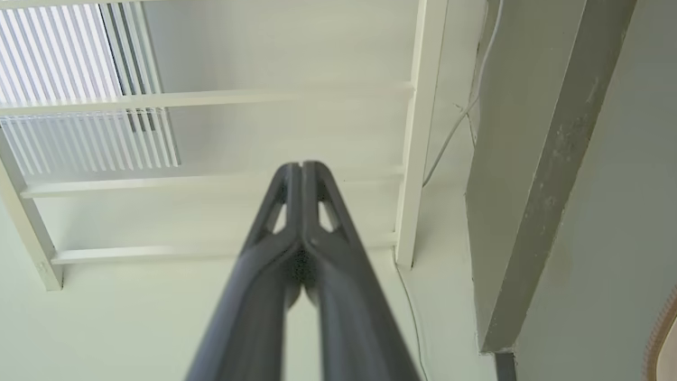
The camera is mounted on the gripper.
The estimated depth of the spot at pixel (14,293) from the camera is 980 millimetres.
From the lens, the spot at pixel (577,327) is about 825 millimetres away.
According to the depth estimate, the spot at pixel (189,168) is 1051 millimetres from the camera.
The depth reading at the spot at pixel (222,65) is 966 millimetres.
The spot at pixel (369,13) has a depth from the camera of 928 millimetres.
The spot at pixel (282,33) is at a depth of 939 millimetres.
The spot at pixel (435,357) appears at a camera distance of 1064 millimetres.
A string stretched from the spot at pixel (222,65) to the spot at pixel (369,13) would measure 348 millimetres.
